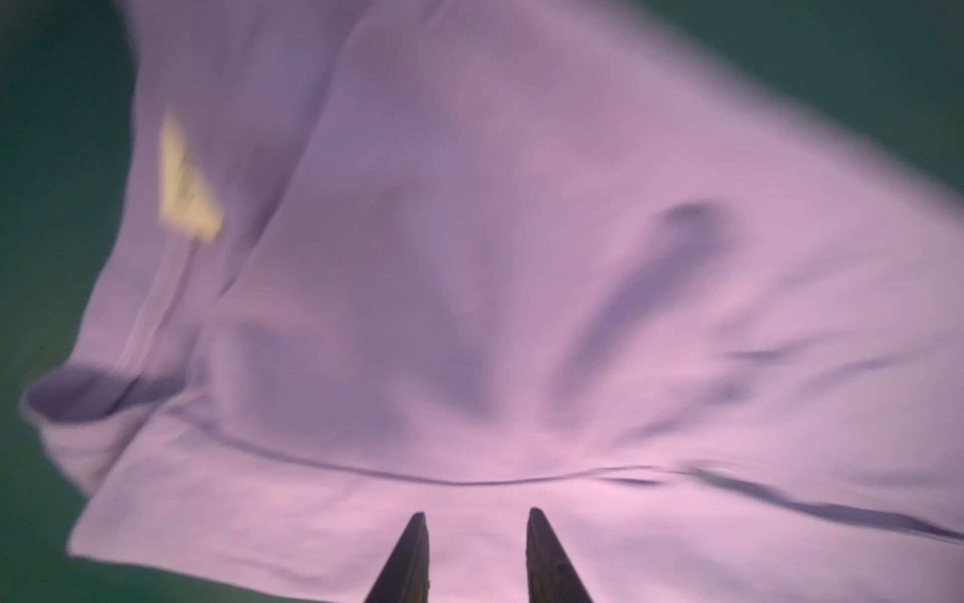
100 millimeters forward along the gripper axis — would that still leave it short of the lavender cloth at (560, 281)? Answer yes or no.
No.
Tell me the horizontal and vertical moves to align the end effector with the lavender cloth. I need it in mm. Reply in plain English.
34 millimeters to the right and 42 millimeters up to line up with the lavender cloth.
